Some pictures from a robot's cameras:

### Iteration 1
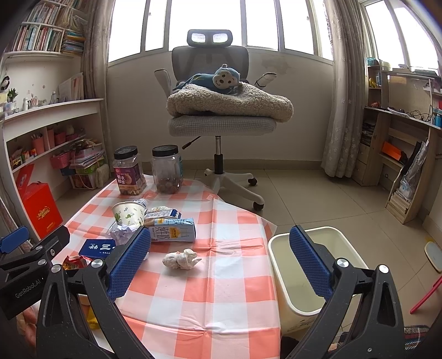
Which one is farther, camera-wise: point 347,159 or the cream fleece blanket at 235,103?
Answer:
point 347,159
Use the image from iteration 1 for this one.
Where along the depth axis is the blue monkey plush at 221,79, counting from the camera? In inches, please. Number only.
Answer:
24.8

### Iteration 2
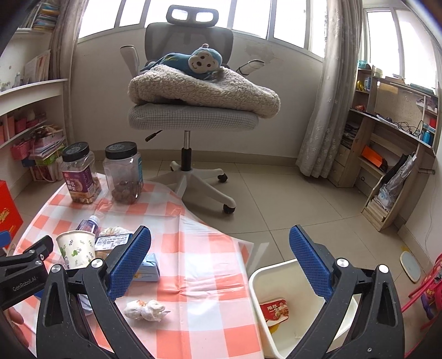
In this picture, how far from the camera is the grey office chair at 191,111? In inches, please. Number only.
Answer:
19.0

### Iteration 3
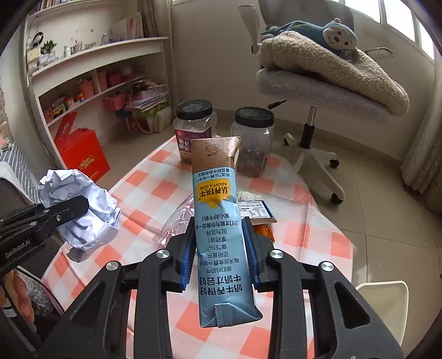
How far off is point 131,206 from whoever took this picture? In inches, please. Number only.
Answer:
14.9
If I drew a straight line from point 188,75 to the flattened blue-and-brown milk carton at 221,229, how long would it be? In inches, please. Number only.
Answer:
55.1
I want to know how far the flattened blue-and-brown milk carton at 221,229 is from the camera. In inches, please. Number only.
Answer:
3.3
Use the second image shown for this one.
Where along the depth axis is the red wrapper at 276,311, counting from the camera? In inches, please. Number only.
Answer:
15.0
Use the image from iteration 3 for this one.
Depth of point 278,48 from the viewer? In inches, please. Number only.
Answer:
12.9

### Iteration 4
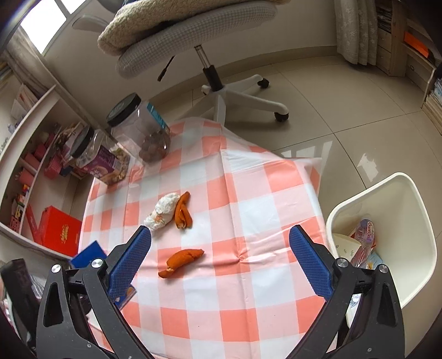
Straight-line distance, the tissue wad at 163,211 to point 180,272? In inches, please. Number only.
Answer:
4.3
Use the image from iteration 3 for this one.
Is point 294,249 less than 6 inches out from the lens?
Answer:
nope
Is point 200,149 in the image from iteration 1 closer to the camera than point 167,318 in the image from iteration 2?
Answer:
nope
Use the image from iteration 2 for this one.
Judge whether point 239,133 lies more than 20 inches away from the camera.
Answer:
yep
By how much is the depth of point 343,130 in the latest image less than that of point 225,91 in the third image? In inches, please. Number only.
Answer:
24.5
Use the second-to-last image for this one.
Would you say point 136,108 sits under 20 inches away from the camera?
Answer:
nope
